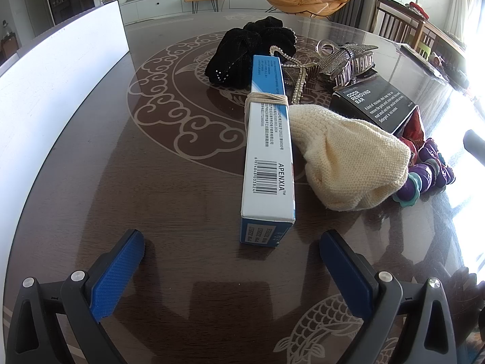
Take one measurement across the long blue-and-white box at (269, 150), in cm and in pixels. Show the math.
Real size ≈ 2.2 cm
Endpoints: (245, 149), (291, 151)
Size in the image = √((291 - 245)² + (151 - 149)²) = 46 px
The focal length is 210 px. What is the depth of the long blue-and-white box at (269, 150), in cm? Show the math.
Distance = focal length × real size / size in the image = 210 × 2.2 / 46 = 10.0 cm
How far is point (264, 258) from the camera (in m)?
0.109
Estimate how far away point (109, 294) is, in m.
0.066
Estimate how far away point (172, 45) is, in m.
0.283
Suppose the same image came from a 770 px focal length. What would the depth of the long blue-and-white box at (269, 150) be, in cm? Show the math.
Distance = focal length × real size / size in the image = 770 × 2.2 / 46 = 36.8 cm
